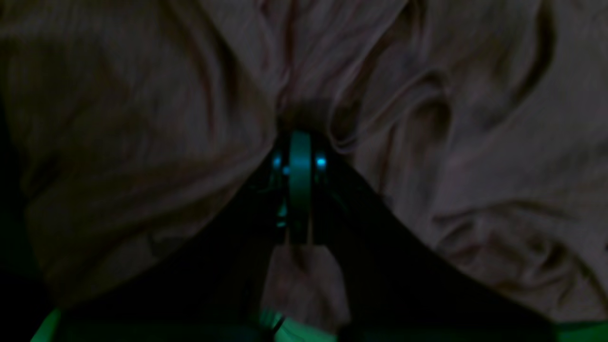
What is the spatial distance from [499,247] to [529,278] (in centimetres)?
3.0

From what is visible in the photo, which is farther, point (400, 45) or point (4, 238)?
point (4, 238)

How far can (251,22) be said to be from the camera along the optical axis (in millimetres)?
113

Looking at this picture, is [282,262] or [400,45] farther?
[282,262]

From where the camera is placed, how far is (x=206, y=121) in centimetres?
13.0

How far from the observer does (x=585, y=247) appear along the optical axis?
14.0cm

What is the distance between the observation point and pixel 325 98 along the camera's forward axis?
122 mm

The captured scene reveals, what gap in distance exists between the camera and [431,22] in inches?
4.23

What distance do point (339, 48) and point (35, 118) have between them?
16.4 centimetres

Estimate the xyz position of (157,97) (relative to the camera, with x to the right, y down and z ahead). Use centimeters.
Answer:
(-7.2, -3.6, 12.7)

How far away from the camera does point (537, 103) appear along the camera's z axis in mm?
116

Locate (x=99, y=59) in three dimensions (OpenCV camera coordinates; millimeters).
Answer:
(-99, -54, 124)

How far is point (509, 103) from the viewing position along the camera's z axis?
117 millimetres

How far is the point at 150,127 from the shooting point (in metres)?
0.132

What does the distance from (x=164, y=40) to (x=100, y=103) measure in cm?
4.8

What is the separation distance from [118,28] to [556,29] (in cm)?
18.9

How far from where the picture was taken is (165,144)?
134mm

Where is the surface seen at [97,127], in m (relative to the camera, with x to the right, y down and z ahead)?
(-0.109, -0.023, 0.135)

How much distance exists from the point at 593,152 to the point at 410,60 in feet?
0.328

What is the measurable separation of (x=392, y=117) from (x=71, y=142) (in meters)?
0.169

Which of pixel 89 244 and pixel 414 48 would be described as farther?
pixel 89 244
